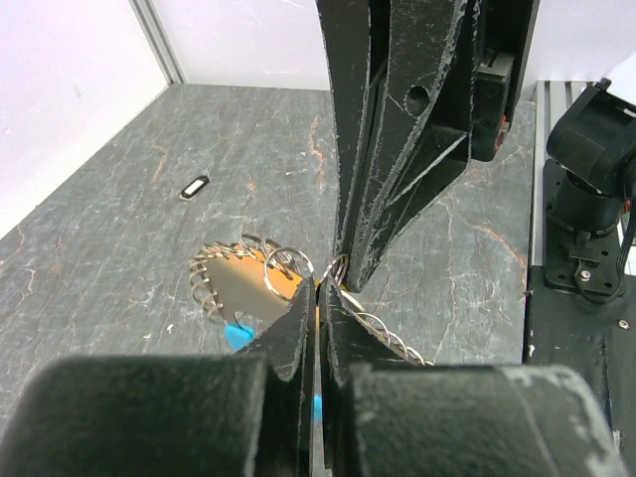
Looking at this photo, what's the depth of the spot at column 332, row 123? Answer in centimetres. About 63.5cm
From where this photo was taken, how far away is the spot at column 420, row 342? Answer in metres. About 0.374m
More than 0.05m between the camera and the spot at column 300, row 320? Yes
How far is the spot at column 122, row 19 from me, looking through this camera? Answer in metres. About 0.726m
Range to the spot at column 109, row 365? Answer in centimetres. About 3.3cm
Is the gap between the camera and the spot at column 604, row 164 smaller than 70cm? Yes
